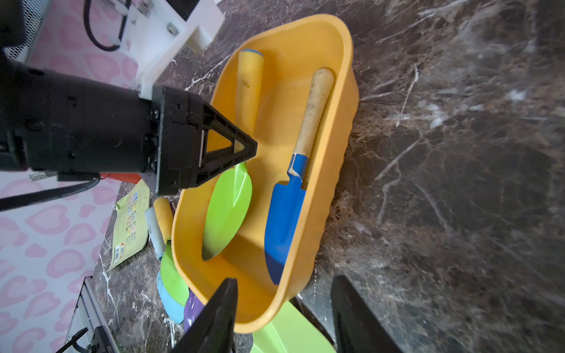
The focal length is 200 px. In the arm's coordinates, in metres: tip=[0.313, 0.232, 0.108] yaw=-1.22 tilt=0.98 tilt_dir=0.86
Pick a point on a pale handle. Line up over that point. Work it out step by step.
Pale handle: at (322, 80)
Spot straight below the gripper: (348, 275)
Offset right in the image ≈ 0.004 m
Offset up in the image ≈ 0.169 m
Image right, in the arm's axes = (cos(yaw), sin(yaw)) = (cos(-1.22), sin(-1.22)) = (0.344, -0.939)
Image up, in the arm's axes = (-sin(yaw), cos(yaw)) = (0.939, 0.344)
Move = offset right * image right + offset up * image up = 0.004 * (0.344, -0.939) + 0.169 * (0.939, 0.344) = (0.160, 0.054) m
Goal = tip + move = (0.313, 0.232) + (0.160, 0.054) = (0.473, 0.286) m
Distance to move = sqrt(0.160^2 + 0.054^2) = 0.169 m
Lined up already (within 0.02 m)? 0.169 >= 0.02, so no
